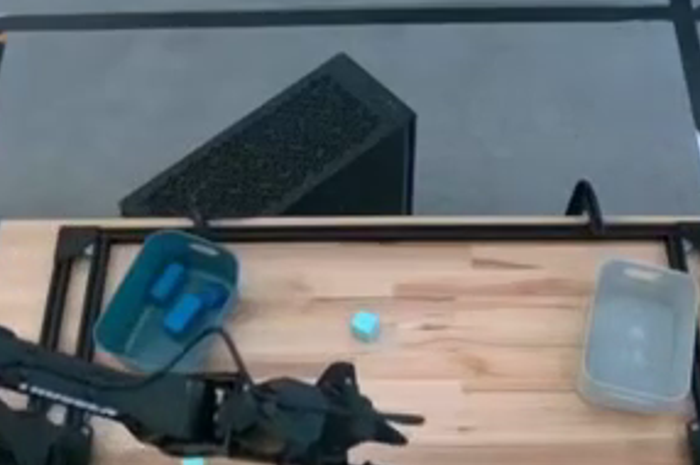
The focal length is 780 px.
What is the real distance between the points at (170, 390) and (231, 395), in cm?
5.7
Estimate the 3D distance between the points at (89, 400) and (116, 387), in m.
0.027
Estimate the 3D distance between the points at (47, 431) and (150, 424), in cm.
27.4
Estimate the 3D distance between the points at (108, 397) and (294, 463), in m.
0.197
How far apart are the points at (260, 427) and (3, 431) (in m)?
0.333
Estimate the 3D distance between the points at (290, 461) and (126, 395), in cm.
17.6
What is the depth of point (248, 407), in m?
0.698
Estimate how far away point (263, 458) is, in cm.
78.3
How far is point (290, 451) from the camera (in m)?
0.784
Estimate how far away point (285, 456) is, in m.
0.785
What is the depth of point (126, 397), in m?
0.717
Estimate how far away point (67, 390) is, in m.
0.688
